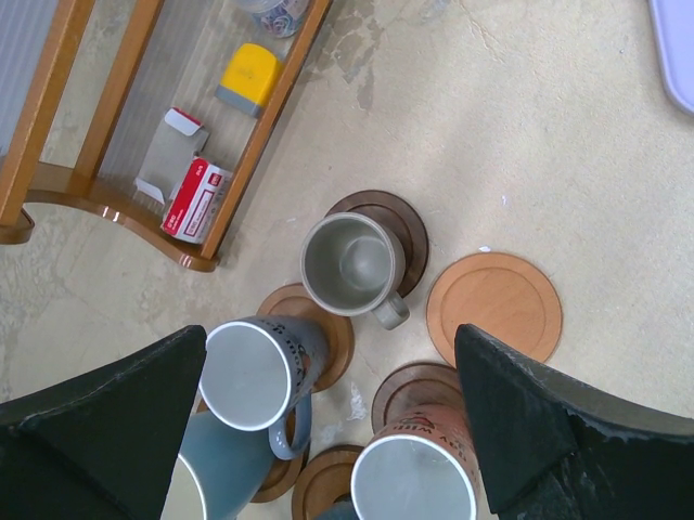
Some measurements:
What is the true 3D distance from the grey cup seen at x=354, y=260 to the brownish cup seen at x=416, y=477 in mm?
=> Approx. 156 mm.
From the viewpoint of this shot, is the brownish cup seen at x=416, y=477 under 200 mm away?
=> No.
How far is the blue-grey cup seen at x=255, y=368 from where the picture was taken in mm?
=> Approx. 268 mm.
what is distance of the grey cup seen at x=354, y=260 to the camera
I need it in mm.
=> Approx. 327 mm.
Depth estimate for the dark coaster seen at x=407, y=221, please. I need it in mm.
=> Approx. 313 mm.
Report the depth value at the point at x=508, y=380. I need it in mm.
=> Approx. 100 mm.
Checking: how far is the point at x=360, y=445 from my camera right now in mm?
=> Approx. 333 mm.
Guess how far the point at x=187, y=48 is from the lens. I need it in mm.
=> Approx. 390 mm.
